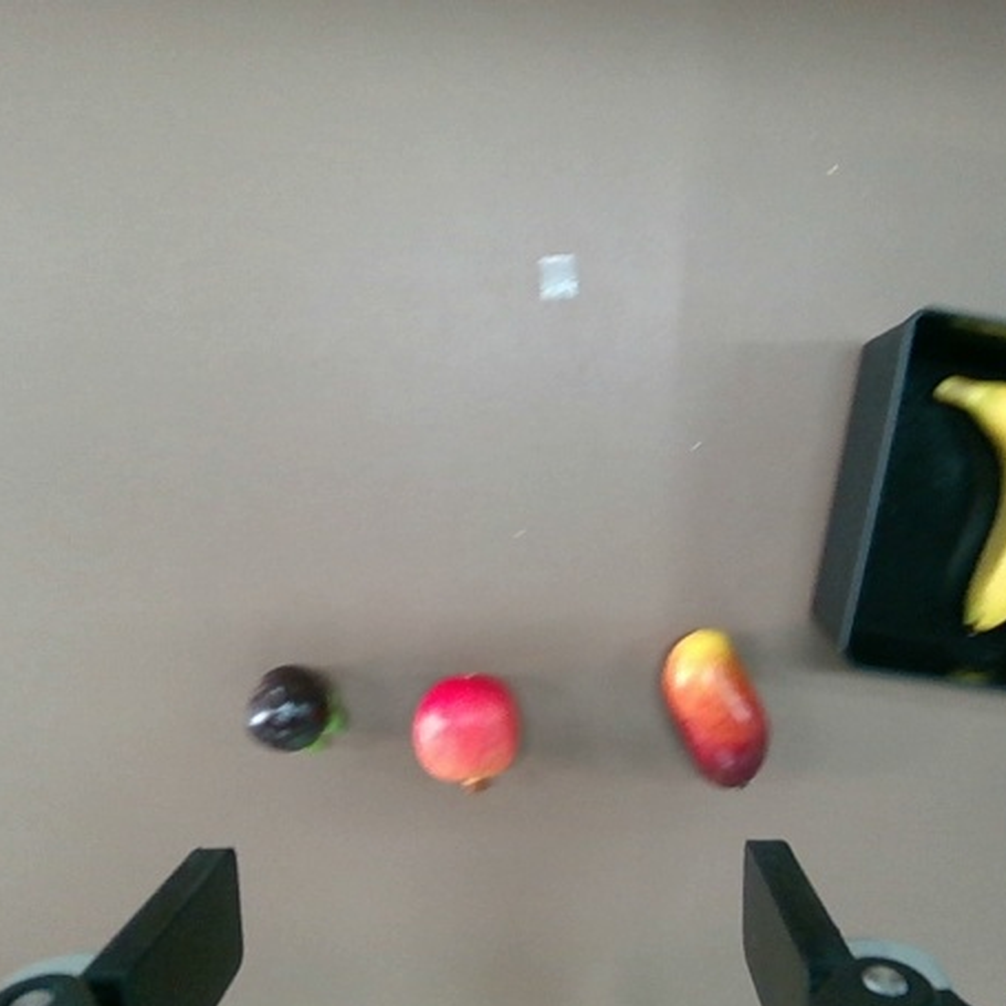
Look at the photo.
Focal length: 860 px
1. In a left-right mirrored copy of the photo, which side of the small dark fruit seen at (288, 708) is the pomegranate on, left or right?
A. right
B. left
B.
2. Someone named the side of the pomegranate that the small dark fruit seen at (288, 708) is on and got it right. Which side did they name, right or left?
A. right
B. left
B.
